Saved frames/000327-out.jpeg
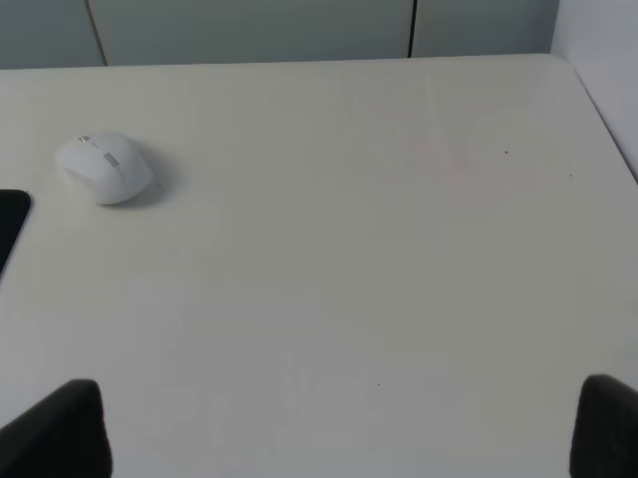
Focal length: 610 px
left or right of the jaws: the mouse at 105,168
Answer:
From what I can see, left.
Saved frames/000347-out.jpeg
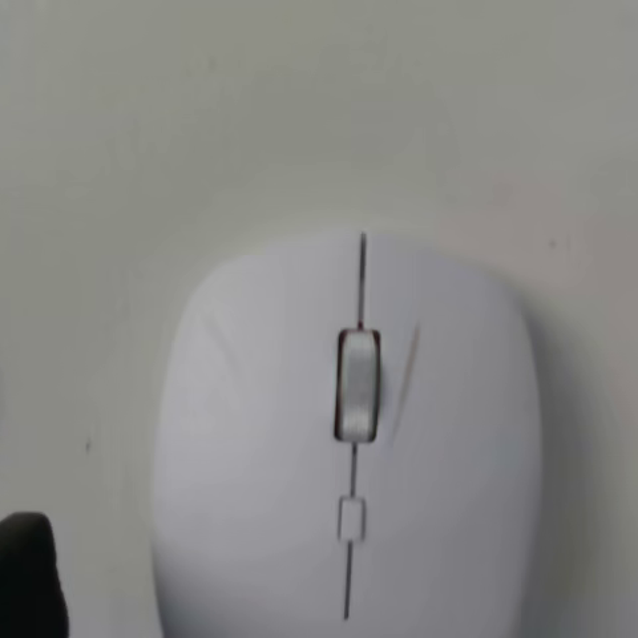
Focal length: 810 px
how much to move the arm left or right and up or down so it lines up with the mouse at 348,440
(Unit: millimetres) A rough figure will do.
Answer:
I'd say 3 mm to the left and 14 mm up.
